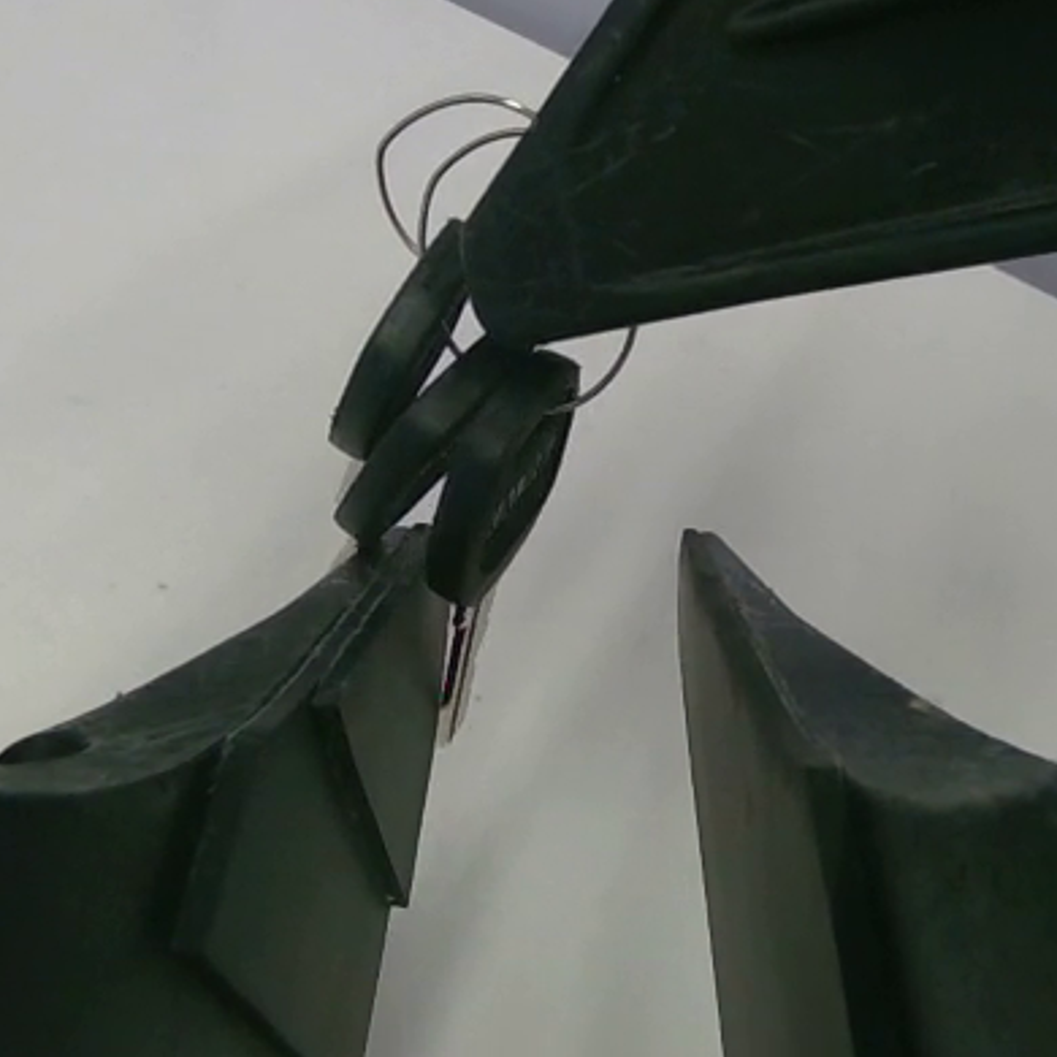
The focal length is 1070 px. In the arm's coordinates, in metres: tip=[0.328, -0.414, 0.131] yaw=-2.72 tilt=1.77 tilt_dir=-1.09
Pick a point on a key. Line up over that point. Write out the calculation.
Key: pixel (402, 350)
Where the gripper would land: (414, 921)
Gap right in the picture ≈ -0.026 m
Gap up in the picture ≈ -0.010 m (measured parallel to the ground, though from here the point appears above the landing spot)
Picture right, in the arm's axes = (cos(yaw), sin(yaw)) = (cos(-2.72), sin(-2.72)) = (-0.912, -0.409)
Picture up, in the arm's axes = (-sin(yaw), cos(yaw)) = (0.409, -0.912)
Move = gap right × picture right + gap up × picture up = -0.026 × (-0.912, -0.409) + (-0.010) × (0.409, -0.912) = (0.020, 0.020) m
New position = tip + move = (0.328, -0.414) + (0.020, 0.020) = (0.348, -0.394) m
Distance to move = √(0.020² + 0.020²) = 0.028 m
Lined up to begin with (within 0.02 m)? 0.028 ≥ 0.02, so no
